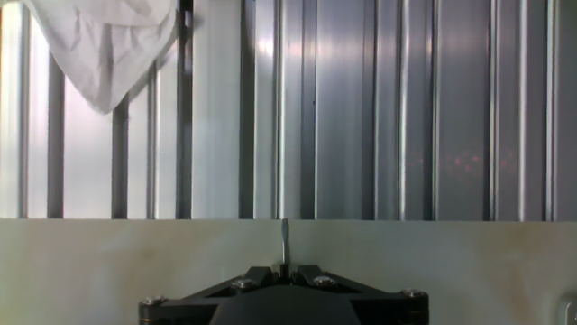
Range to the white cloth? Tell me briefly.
I'd say 0.254 m.
